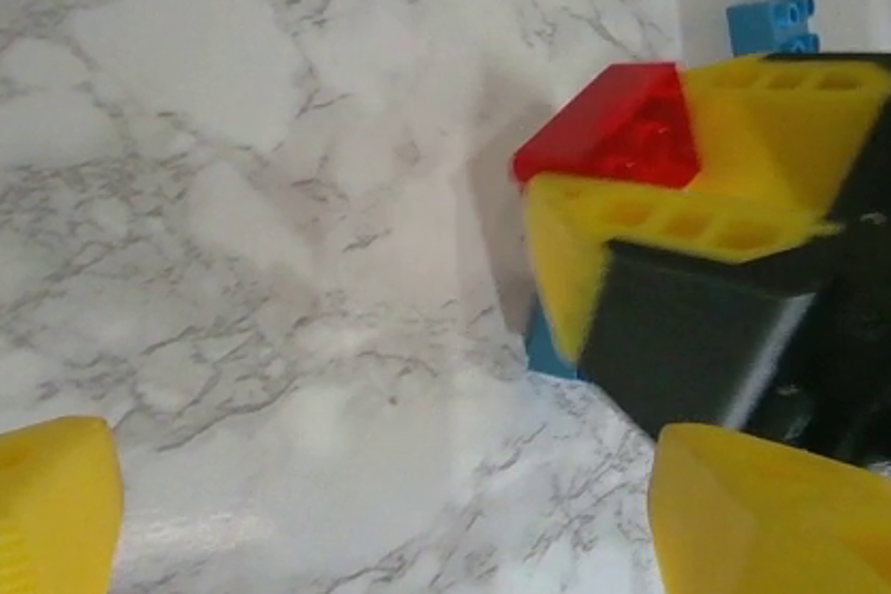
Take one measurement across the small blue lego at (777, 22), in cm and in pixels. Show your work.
True size ≈ 3.4 cm
Opposite edges: (728, 29), (809, 19)
Size in the image = √((809 - 728)² + (29 - 19)²) = 82 px
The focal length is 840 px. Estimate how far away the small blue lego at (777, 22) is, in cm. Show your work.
Distance = focal length × true size / size in the image = 840 × 3.4 / 82 = 34.8 cm
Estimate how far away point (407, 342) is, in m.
0.242
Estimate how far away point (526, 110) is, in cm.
27.3
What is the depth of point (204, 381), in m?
0.202
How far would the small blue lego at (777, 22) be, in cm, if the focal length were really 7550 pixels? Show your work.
Distance = focal length × true size / size in the image = 7550 × 3.4 / 82 = 313.0 cm
